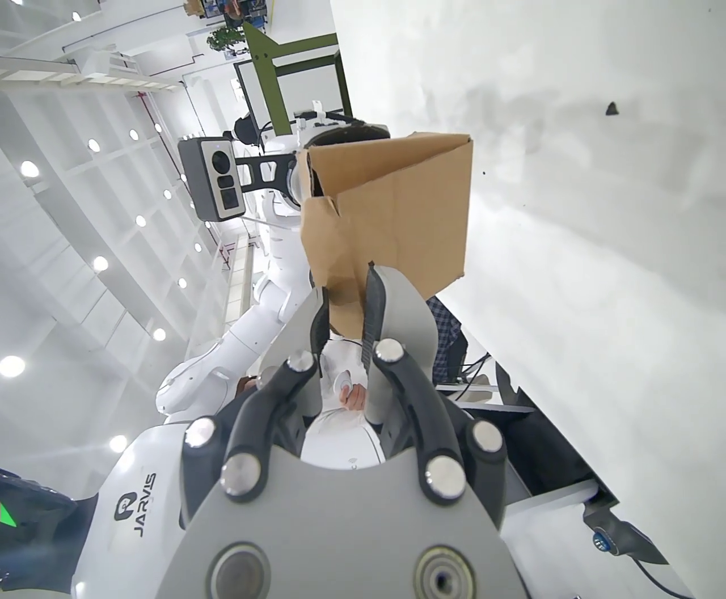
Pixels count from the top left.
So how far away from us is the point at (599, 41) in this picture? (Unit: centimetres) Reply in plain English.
From the viewpoint of this photo, the point at (599, 41) is 13.0 centimetres away.
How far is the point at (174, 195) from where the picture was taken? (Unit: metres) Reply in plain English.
In camera coordinates, the point at (174, 195) has a depth of 5.796 metres.
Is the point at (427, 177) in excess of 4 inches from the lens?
yes
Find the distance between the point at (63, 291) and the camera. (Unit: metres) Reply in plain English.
The point at (63, 291) is at a depth of 3.366 metres.
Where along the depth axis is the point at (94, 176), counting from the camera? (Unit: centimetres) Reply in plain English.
The point at (94, 176) lies at roughly 397.4 centimetres from the camera.
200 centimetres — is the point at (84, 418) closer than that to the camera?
no
